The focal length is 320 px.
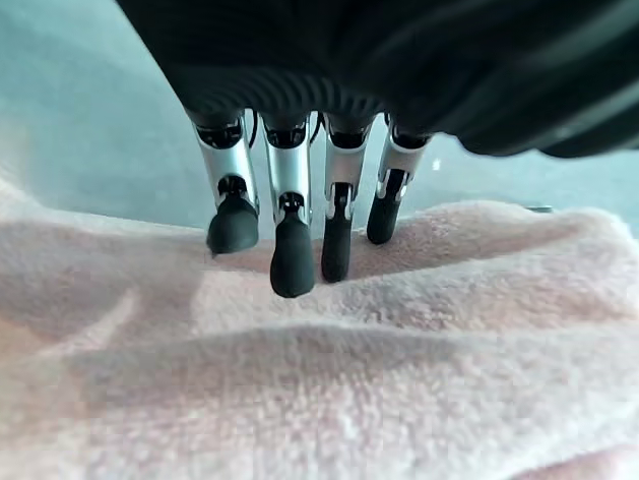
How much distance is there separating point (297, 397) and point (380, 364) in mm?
25

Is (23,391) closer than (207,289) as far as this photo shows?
Yes

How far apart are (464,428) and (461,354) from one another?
0.019m

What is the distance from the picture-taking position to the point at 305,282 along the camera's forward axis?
10.6 centimetres

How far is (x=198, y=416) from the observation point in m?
0.084

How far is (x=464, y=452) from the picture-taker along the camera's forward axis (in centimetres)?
7.2

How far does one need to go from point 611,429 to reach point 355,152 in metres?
0.104

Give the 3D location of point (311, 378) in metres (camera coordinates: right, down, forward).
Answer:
(-0.002, 0.038, 0.086)

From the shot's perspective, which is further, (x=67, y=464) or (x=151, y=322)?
(x=151, y=322)

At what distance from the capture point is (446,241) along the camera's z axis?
0.120 metres

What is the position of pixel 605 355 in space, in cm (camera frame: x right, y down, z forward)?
(7.7, 3.1, 8.2)

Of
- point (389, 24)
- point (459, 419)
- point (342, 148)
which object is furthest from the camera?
point (342, 148)

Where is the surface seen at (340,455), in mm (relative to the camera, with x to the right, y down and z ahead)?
(5, 52, 74)

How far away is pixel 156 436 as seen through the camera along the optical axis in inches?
3.27

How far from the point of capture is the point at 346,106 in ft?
0.214

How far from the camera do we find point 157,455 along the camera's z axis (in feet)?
0.266

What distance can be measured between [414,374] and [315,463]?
34 mm

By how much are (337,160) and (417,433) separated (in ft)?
0.283

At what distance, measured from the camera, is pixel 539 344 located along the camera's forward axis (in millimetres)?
87

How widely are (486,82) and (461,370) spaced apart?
72mm

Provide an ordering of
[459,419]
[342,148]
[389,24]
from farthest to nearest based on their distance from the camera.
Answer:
1. [342,148]
2. [459,419]
3. [389,24]

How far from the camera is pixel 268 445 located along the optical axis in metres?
0.077
